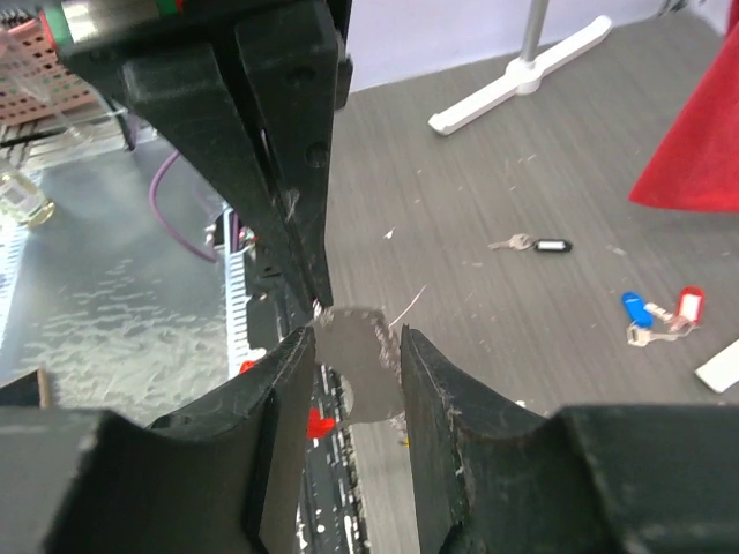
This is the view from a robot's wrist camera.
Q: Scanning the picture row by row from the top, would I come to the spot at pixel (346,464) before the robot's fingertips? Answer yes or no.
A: no
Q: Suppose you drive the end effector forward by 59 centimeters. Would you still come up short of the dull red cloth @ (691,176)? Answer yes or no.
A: no
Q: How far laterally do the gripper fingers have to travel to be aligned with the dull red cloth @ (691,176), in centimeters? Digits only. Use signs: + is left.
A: -30.4
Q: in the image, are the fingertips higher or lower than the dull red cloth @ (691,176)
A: lower
